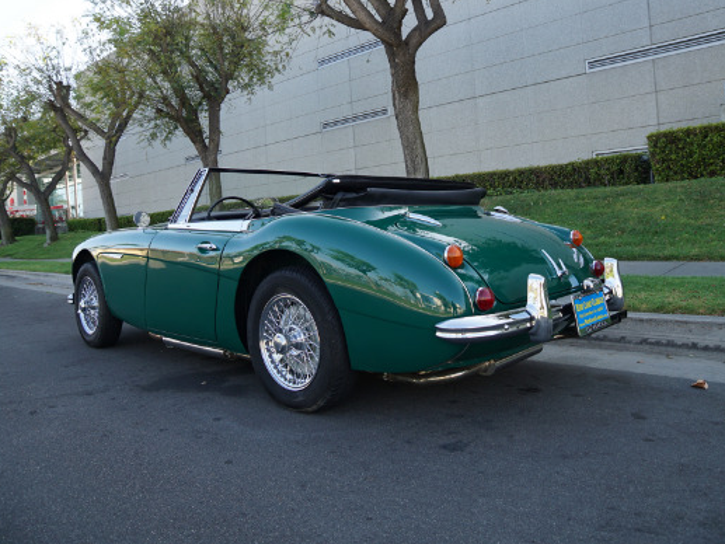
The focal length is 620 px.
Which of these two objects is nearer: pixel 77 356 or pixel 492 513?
pixel 492 513

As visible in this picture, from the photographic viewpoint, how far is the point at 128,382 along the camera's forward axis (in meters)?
4.40

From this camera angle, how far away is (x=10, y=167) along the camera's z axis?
3092 centimetres

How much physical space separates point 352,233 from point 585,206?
9.37m

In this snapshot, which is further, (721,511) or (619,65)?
(619,65)

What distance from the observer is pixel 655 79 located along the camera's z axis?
50.4 feet

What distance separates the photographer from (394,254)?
3048 millimetres

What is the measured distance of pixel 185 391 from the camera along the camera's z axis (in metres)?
4.10

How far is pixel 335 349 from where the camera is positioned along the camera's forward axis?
3.20m

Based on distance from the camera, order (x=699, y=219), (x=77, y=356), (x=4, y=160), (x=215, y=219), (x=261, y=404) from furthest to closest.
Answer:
1. (x=4, y=160)
2. (x=699, y=219)
3. (x=77, y=356)
4. (x=215, y=219)
5. (x=261, y=404)

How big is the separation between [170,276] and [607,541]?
3160mm

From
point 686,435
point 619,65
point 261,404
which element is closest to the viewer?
point 686,435

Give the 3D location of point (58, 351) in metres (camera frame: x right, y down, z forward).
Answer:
(-2.70, 0.70, 5.60)

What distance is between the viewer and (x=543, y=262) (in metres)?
3.44

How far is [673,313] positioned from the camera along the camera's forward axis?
5.09 meters

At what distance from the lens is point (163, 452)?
3061mm

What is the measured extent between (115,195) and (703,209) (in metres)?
34.7

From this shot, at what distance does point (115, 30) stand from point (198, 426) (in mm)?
15094

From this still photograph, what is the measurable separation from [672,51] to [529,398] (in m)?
14.6

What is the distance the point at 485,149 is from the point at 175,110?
9.07 m

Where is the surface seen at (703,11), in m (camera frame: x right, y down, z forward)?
(8.02, -6.12, 14.48)

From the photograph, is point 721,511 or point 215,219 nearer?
point 721,511

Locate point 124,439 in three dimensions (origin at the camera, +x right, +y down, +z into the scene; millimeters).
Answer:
(-1234, 868, 3255)
